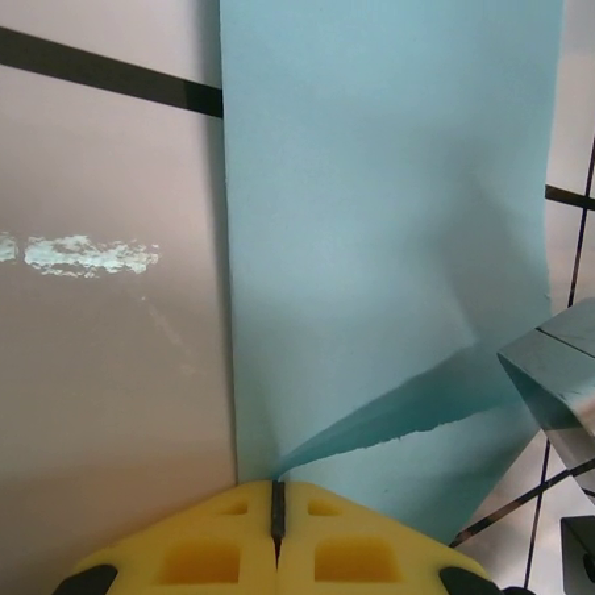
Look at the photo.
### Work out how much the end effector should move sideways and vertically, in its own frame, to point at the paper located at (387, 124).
Right: 2.1 cm, up: 6.2 cm

